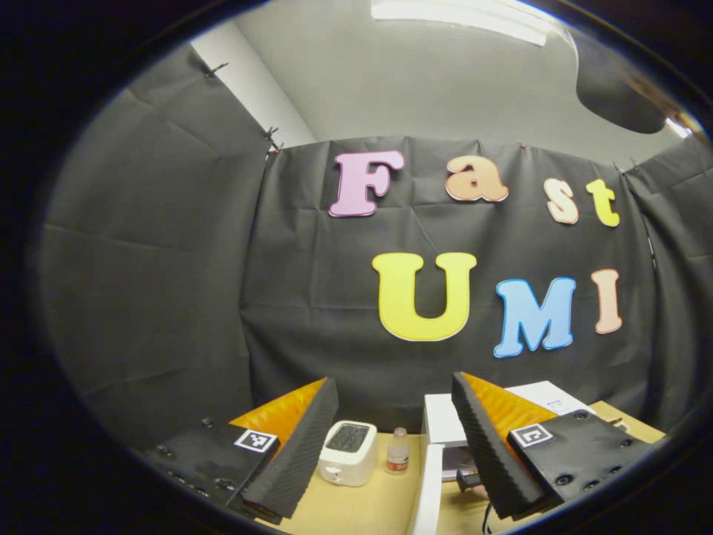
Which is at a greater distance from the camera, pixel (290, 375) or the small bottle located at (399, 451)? Probably pixel (290, 375).
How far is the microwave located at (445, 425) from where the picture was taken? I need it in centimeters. It's 42.3 centimeters away.
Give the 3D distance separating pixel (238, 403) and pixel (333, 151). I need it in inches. ~51.4 inches
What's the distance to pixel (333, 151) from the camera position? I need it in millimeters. It's roughly 1008 millimeters from the lens.
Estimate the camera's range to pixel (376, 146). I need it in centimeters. Approximately 97.1 centimeters.
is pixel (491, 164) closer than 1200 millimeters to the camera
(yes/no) Yes
